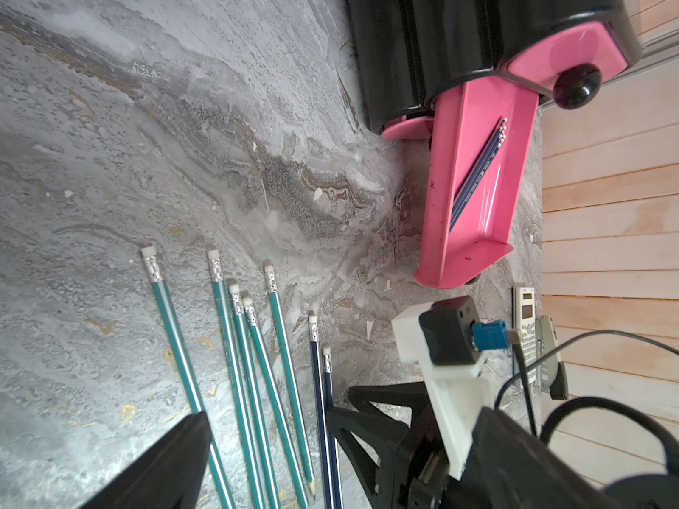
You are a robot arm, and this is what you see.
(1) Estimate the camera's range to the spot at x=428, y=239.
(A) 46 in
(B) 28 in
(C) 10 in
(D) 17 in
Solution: C
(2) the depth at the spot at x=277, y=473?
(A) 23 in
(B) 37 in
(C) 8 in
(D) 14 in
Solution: C
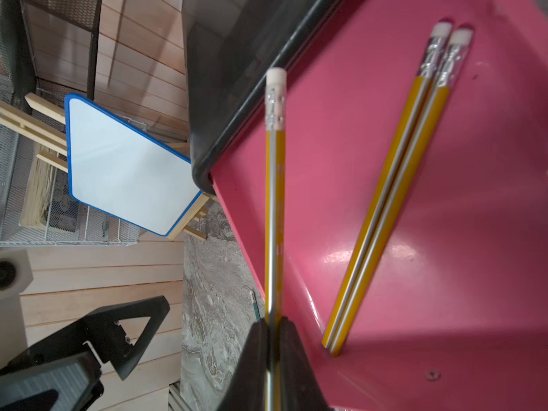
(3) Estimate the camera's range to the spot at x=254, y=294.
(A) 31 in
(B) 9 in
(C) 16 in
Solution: C
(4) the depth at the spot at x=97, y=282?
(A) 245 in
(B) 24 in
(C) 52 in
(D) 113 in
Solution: B
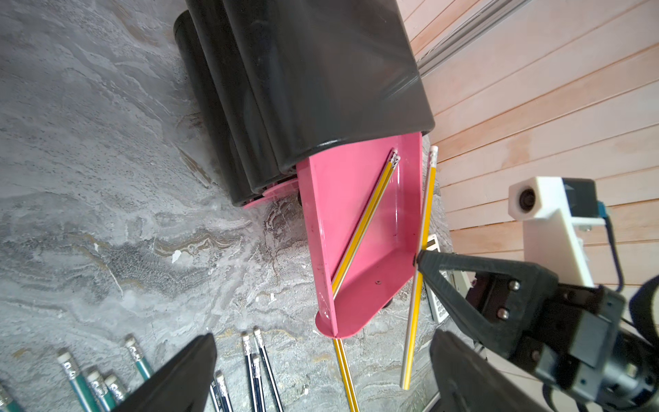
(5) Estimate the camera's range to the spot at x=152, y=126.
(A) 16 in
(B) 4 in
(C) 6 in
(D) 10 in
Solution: D
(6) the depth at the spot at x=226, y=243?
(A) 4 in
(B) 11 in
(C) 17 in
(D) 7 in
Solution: B
